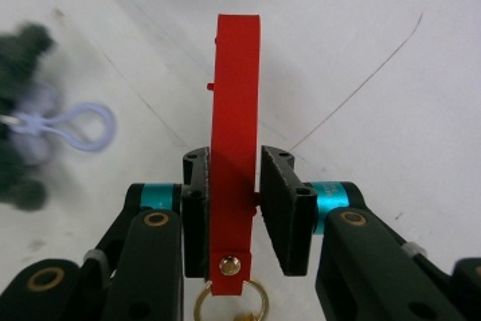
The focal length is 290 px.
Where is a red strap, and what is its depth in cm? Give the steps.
Position in the image: (235, 83)
Endpoints: (211, 154), (255, 155)
Size in the image = sqrt((255 - 211)^2 + (155 - 154)^2) = 44 px
Physical size ≈ 1.3 cm
Distance = focal length * physical size / size in the image = 290 * 1.3 / 44 = 8.6 cm
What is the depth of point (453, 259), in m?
0.12
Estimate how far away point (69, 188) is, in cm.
16.3
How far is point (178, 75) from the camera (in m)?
0.16
